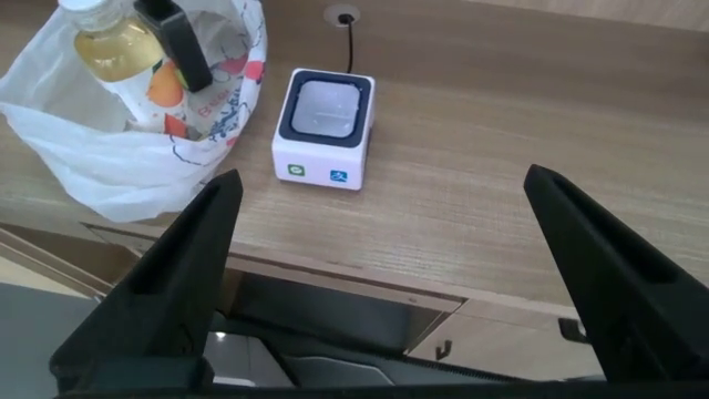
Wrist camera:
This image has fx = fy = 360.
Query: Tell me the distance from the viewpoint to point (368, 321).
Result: 102.6 cm
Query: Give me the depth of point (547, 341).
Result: 56.4 cm
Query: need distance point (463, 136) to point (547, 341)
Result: 36.3 cm
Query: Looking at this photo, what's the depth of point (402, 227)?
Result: 38.4 cm
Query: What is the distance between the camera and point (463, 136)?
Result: 44.9 cm
